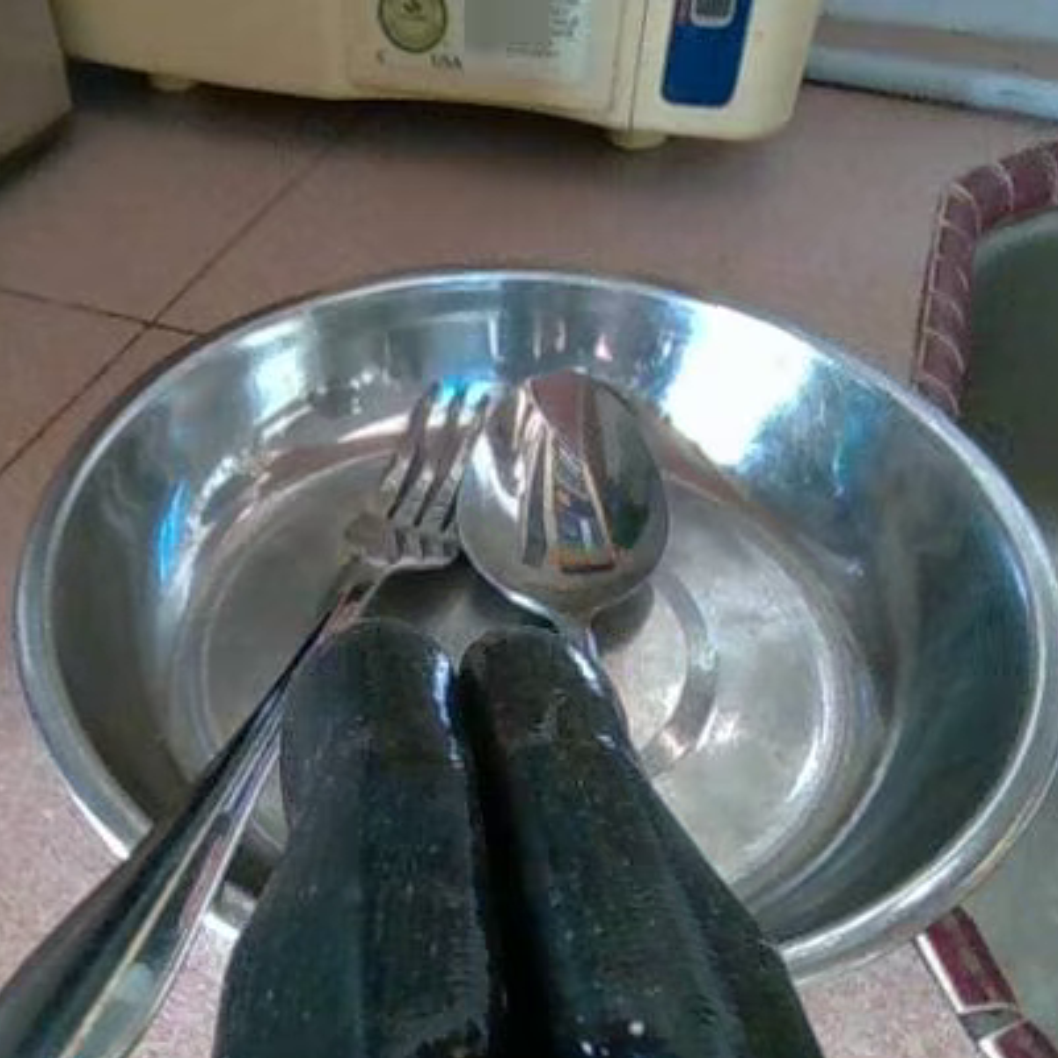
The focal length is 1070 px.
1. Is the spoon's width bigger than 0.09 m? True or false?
false
